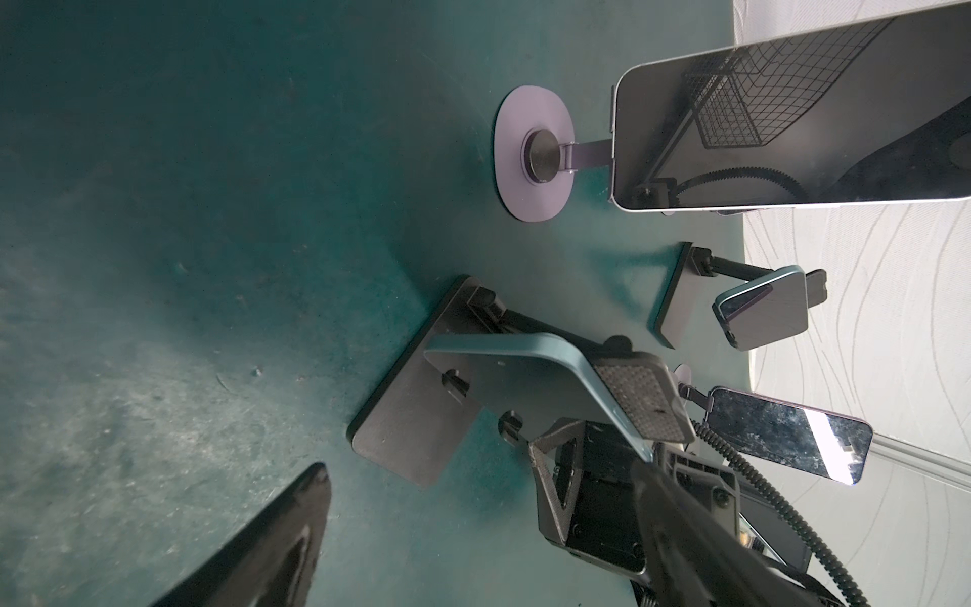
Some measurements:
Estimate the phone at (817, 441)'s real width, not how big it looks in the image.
roughly 6.9 cm
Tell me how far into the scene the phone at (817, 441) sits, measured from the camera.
37.9 cm.
